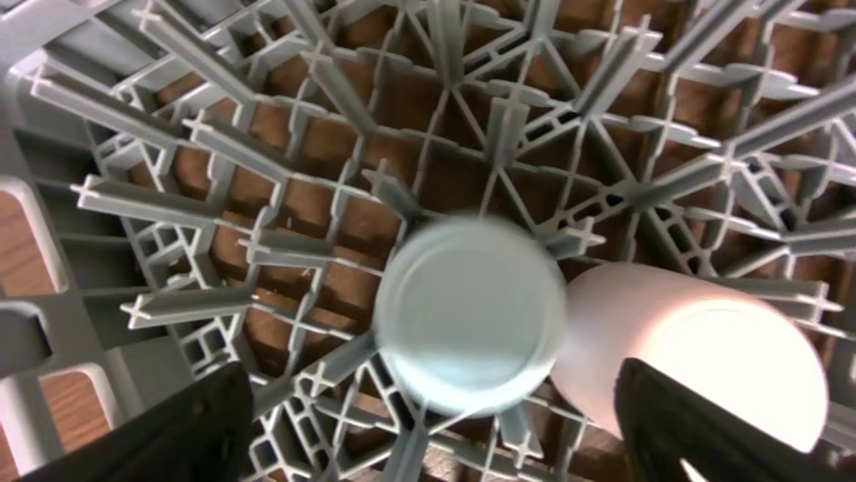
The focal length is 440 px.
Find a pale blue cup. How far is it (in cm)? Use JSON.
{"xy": [468, 315], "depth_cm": 13.3}
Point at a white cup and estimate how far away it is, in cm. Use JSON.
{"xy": [696, 362], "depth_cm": 12.1}
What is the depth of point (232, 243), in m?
0.253
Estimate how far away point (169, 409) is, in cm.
7.0
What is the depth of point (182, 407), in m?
0.071
